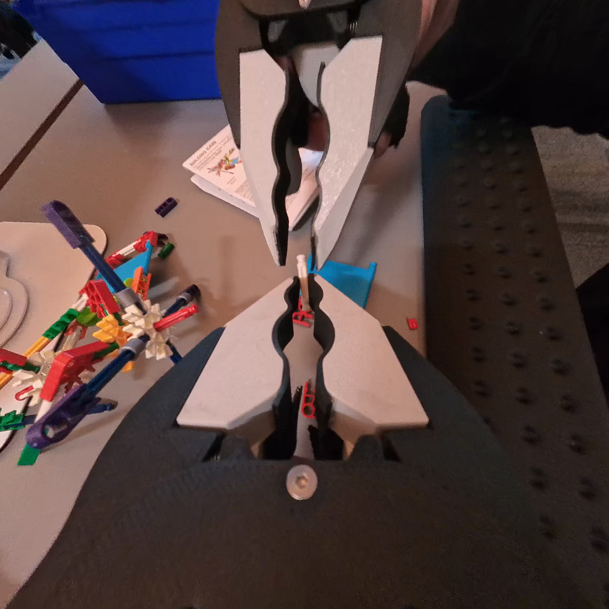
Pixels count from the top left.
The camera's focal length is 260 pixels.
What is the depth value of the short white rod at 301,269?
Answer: 5.6 inches
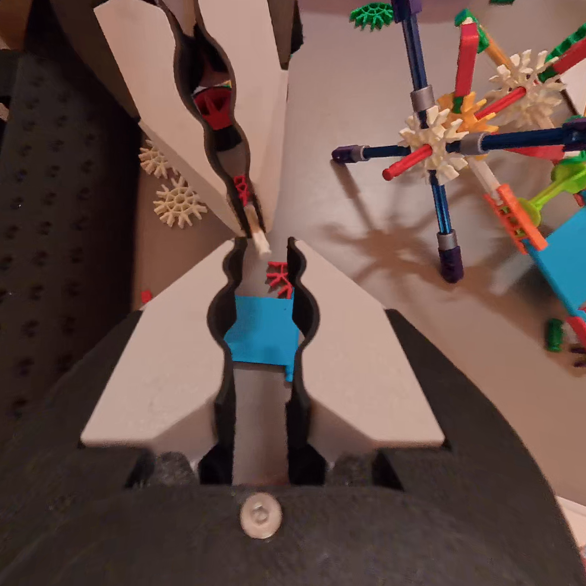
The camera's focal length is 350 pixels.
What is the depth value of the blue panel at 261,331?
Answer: 8.0 inches
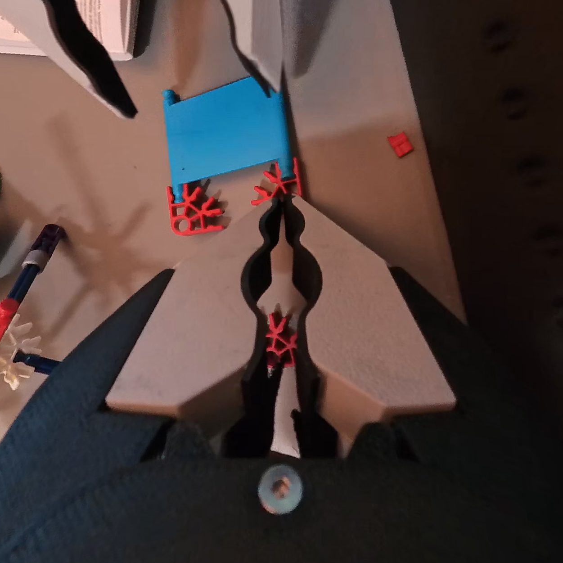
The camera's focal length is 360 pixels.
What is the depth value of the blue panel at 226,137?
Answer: 6.0 inches
